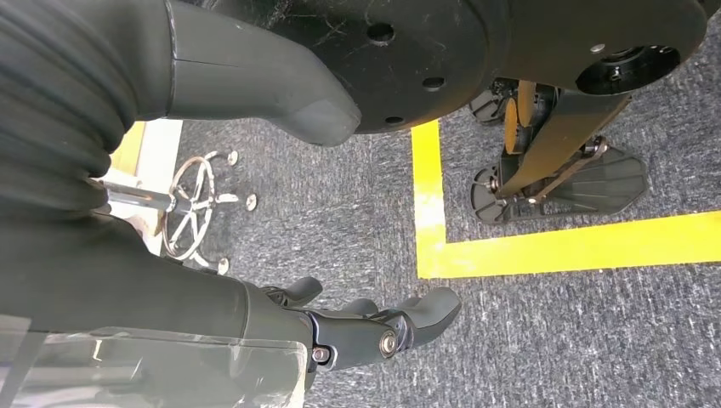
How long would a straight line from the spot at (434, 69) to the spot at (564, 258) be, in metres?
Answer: Just about 0.524 metres.
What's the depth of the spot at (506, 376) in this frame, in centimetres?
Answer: The depth is 58.2 centimetres.
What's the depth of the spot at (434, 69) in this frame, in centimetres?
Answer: Close to 13.6 centimetres.
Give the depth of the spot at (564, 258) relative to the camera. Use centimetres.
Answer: Around 56.1 centimetres.
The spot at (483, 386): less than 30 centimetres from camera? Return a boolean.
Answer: false
